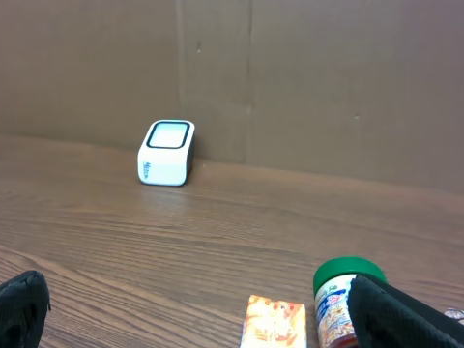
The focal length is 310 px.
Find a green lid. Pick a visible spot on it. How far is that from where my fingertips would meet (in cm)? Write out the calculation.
Where the fingertips would meet: pixel (199, 288), depth ≈ 9.5 cm
Green lid: pixel (348, 265), depth ≈ 27.7 cm
Ahead = object depth - fingertip depth = 27.7 - 9.5 = 18.2 cm
Right of the fingertips ≈ 13.2 cm
Down from the fingertips ≈ 4.7 cm
Straight-line distance = √(ahead² + right² + down²) = √(18.2² + 13.2² + 4.7²) = 23.0 cm
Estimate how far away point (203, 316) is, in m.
0.31
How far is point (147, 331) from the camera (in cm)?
29.4
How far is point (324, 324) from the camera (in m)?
0.24
